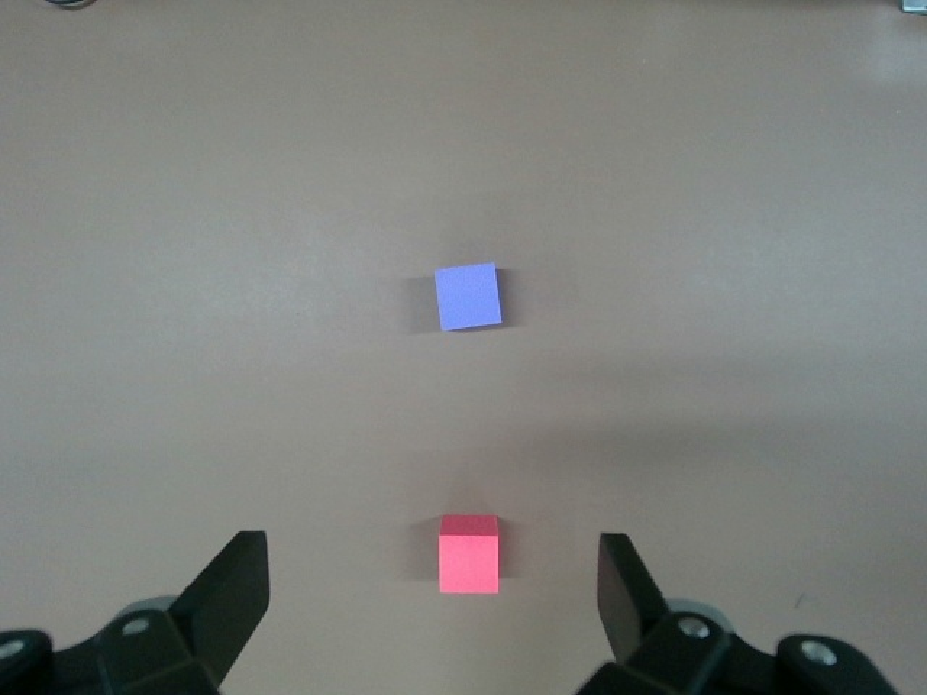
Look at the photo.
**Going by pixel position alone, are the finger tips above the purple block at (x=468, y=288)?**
no

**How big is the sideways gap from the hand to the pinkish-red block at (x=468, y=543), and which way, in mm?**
right: 10 mm

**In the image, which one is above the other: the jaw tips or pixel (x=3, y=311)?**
pixel (x=3, y=311)

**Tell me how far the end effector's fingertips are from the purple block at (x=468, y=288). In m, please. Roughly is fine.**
0.41 m

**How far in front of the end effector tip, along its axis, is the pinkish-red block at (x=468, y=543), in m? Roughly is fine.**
0.40 m

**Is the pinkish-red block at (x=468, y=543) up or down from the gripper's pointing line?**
down

